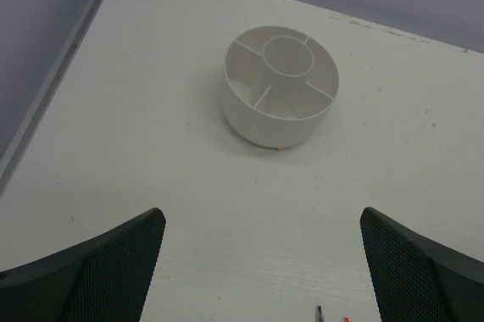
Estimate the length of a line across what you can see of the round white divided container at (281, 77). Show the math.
Real span ~ 15.8 cm
Opposite edges: (275, 146), (285, 28)
Apparent span = sqrt((285 - 275)**2 + (146 - 28)**2) = 118 px
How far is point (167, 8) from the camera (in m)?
0.534
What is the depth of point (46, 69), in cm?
46.0
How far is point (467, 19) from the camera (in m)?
0.629
